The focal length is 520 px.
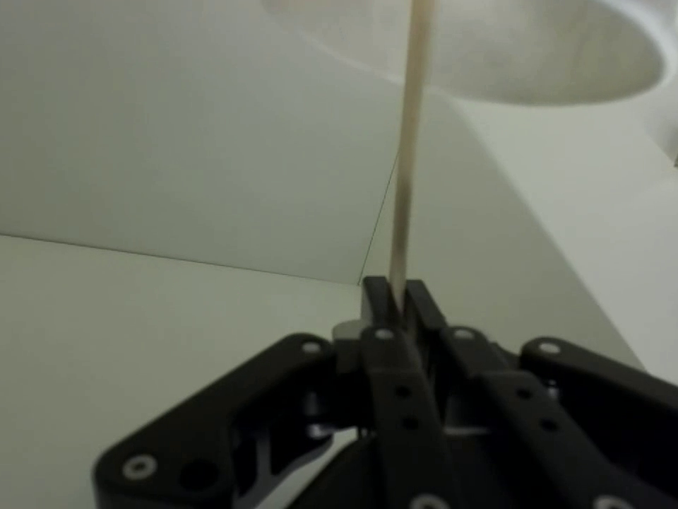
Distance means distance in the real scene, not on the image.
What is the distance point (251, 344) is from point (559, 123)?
27.8 centimetres

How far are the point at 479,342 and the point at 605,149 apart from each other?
301 millimetres

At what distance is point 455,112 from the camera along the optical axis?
1.541ft

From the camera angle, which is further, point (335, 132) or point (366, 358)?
point (335, 132)

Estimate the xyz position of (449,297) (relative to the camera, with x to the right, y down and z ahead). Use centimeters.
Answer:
(9.3, 3.6, 44.8)

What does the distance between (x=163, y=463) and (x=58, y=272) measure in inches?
10.06

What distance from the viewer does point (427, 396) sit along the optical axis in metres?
0.098

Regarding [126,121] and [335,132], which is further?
[335,132]

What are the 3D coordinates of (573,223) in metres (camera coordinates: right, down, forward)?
(0.165, -0.022, 0.382)

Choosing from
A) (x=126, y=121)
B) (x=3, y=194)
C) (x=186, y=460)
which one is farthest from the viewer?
(x=126, y=121)

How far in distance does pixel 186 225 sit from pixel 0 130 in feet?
0.453

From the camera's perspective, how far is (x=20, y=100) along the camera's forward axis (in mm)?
302

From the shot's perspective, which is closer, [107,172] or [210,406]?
[210,406]

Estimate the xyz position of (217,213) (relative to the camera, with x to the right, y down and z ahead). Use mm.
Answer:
(-97, -33, 407)

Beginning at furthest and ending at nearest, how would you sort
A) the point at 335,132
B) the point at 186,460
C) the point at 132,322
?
the point at 335,132 → the point at 132,322 → the point at 186,460

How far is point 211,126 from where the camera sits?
1.260ft

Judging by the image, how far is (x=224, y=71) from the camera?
0.380m

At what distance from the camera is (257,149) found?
1.360 feet

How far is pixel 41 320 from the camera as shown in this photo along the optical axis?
0.240 metres

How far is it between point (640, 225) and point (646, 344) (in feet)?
0.250

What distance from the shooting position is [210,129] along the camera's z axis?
38.5 centimetres

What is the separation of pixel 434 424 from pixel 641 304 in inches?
12.13

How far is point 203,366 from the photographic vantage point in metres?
0.262
